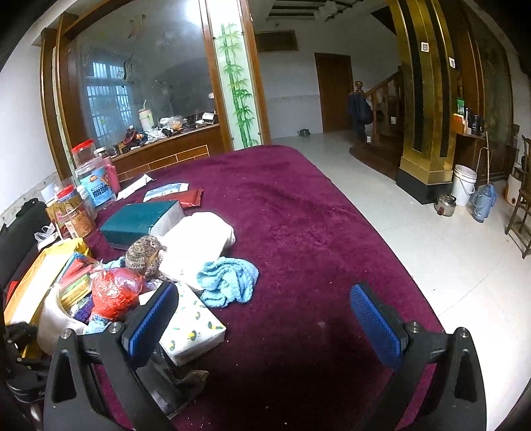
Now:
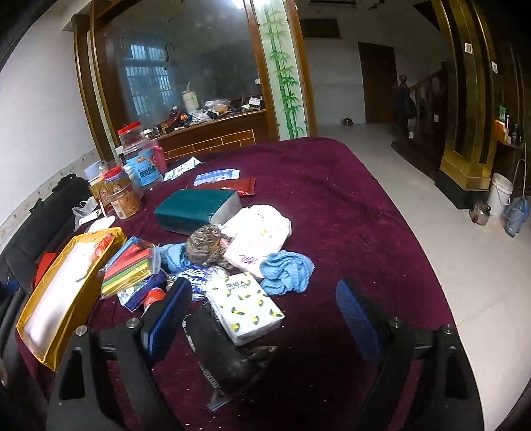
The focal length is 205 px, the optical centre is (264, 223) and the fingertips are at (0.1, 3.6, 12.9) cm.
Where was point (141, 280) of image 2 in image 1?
[83, 297]
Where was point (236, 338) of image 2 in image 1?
[174, 358]
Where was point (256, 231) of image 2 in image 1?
[194, 240]
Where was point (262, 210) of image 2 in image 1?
[201, 216]
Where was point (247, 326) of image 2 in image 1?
[183, 343]
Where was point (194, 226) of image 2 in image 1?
[136, 240]
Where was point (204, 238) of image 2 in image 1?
[140, 249]
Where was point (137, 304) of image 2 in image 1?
[84, 321]
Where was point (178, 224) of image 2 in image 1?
[122, 240]
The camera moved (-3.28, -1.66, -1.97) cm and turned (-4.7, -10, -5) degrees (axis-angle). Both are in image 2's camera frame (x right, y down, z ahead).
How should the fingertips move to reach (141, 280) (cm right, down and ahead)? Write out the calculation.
Same point in image 1: (83, 297)
Lens distortion: too large to triangulate
Estimated depth ≈ 21.5 cm
Right of the camera ≈ -15.4 cm
Down from the camera ≈ 7.2 cm
Offset = (right, down, depth) - fingertips = (-15.4, 7.2, 21.5) - (0.1, 3.6, 12.9) = (-15.5, 3.6, 8.6) cm
Would the fingertips close on that exact spot? no
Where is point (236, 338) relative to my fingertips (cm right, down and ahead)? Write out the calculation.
Same point in image 1: (174, 358)
Lens distortion: too large to triangulate
Estimated depth ≈ 16.3 cm
Right of the camera ≈ -2.6 cm
Down from the camera ≈ 10.5 cm
Offset = (right, down, depth) - fingertips = (-2.6, 10.5, 16.3) - (0.1, 3.6, 12.9) = (-2.7, 6.9, 3.4) cm
Would the fingertips close on that exact spot? no
